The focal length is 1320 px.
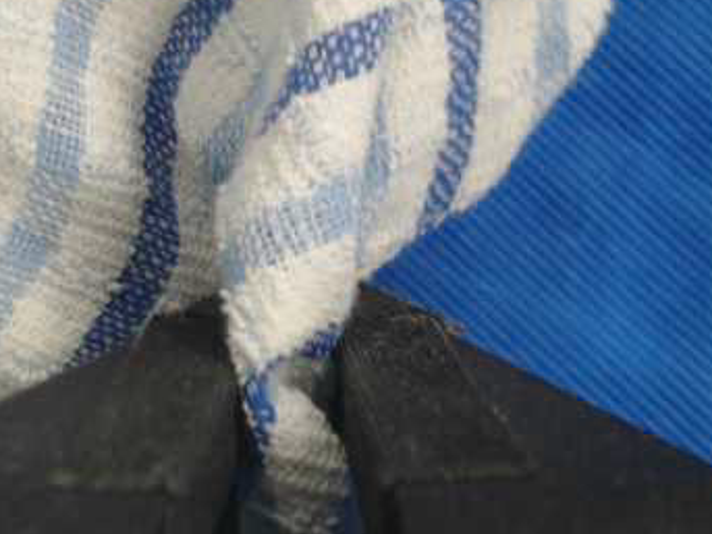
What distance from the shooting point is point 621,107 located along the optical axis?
0.557ft

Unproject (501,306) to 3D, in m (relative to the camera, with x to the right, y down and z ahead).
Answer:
(0.018, 0.005, 0.170)

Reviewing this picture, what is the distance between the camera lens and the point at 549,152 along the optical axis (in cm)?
17.0

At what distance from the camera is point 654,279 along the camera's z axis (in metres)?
0.171

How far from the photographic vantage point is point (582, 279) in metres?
0.170

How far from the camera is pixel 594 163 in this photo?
0.170 m

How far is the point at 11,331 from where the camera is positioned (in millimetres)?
148

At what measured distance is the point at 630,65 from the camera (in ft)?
0.557

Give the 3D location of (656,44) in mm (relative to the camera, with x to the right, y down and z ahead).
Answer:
(38, -28, 170)

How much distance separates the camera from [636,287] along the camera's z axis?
0.561 feet

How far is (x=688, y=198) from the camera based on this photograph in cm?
17.1

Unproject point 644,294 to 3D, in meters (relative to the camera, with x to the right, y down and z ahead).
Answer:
(0.037, 0.003, 0.171)
